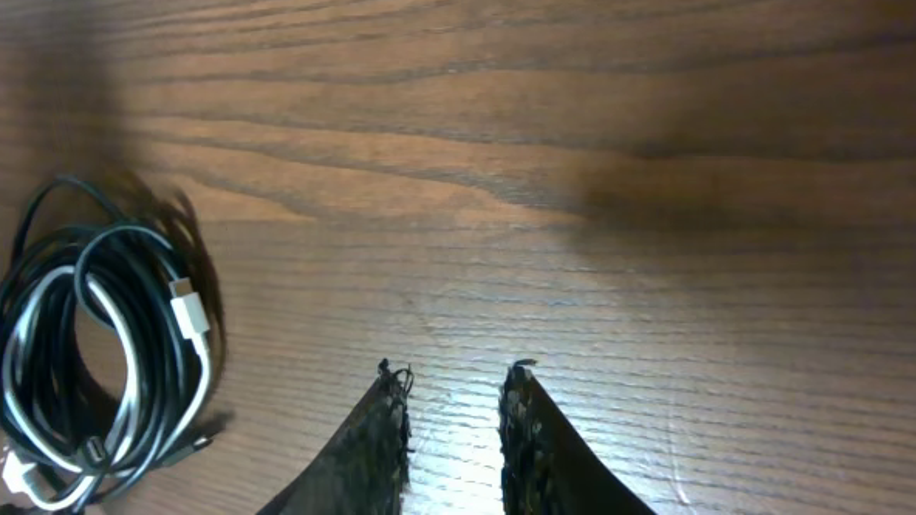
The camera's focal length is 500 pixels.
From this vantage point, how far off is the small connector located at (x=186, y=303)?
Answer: 200 mm
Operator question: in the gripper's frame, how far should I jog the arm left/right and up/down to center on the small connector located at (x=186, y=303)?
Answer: left 104 mm / down 38 mm
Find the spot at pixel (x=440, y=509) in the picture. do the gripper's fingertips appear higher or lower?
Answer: higher
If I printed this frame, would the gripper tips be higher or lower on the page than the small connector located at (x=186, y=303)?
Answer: lower
